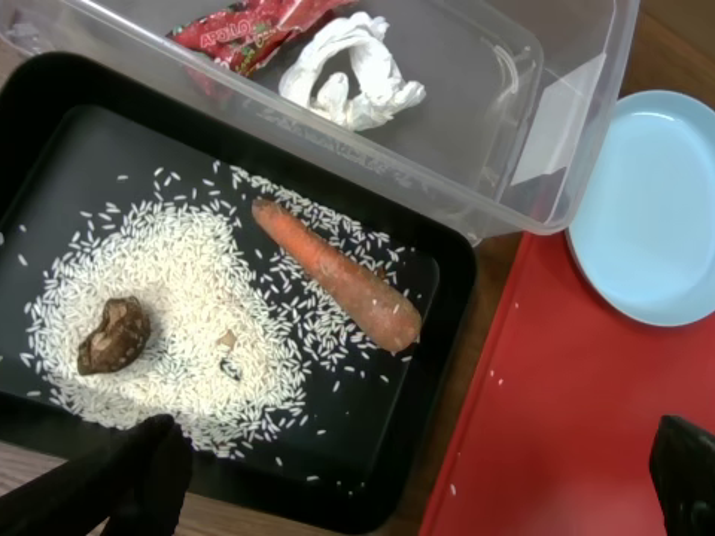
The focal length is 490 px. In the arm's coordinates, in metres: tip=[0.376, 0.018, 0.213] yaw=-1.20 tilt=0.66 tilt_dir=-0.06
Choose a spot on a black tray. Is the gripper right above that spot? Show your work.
Black tray: pixel (81, 127)
Spot straight below the gripper: (308, 368)
Gap right in the picture: about -0.136 m
Gap up in the picture: about 0.140 m
Picture right, in the arm's axes = (cos(yaw), sin(yaw)) = (cos(-1.20), sin(-1.20)) = (0.362, -0.932)
Picture up, in the arm's axes = (-sin(yaw), cos(yaw)) = (0.932, 0.362)
Move = gap right * picture right + gap up * picture up = -0.136 * (0.362, -0.932) + 0.140 * (0.932, 0.362) = (0.081, 0.177) m
New position = tip + move = (0.376, 0.018) + (0.081, 0.177) = (0.457, 0.195) m
Distance to move = sqrt(0.081^2 + 0.177^2) = 0.195 m
Lined up (within 0.02 m)? 0.195 >= 0.02, so no
